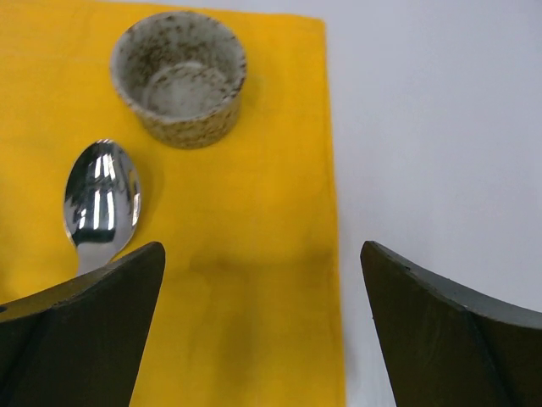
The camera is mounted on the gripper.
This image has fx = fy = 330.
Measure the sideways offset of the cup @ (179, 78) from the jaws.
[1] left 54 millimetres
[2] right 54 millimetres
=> [1] left 54 millimetres
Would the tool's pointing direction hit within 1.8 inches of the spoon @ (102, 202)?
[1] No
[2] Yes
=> [1] No
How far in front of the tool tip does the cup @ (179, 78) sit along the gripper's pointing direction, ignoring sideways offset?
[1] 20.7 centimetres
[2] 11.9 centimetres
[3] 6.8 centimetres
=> [2] 11.9 centimetres
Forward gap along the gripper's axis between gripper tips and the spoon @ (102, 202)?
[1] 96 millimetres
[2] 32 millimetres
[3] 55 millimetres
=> [2] 32 millimetres
